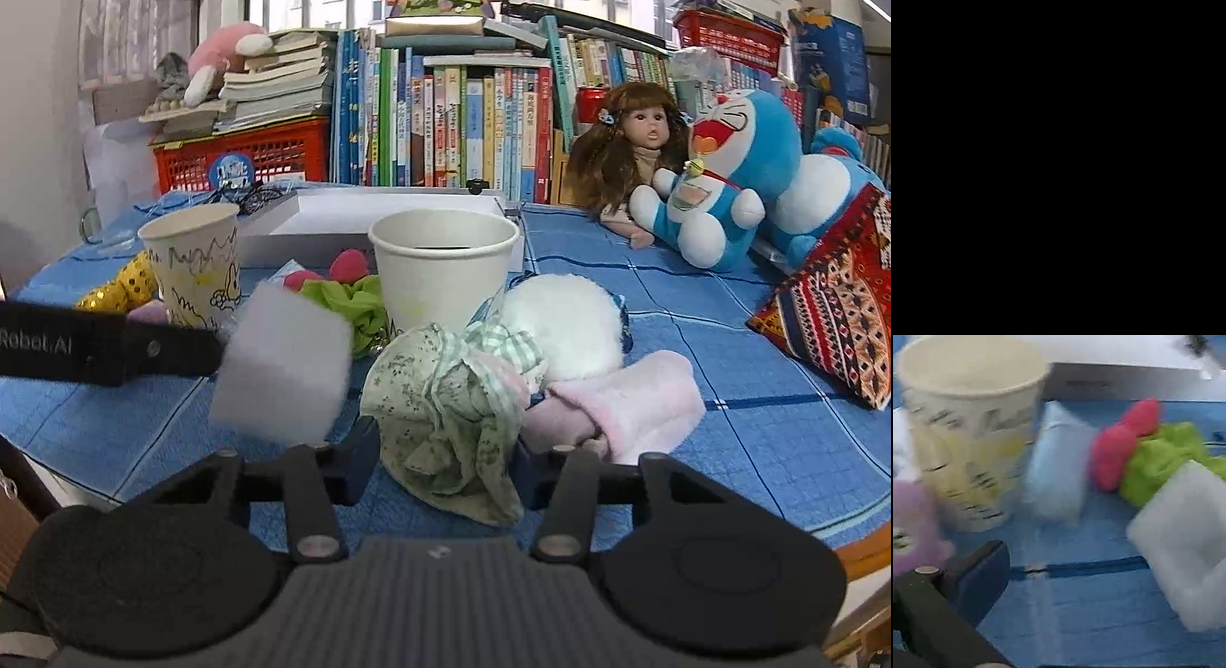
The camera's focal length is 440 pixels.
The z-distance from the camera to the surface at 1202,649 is nineteen centimetres.
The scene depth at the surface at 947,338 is twenty-two centimetres.
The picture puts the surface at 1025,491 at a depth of twenty-four centimetres.
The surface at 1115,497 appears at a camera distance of twenty-seven centimetres.
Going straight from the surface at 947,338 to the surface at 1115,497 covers fourteen centimetres.
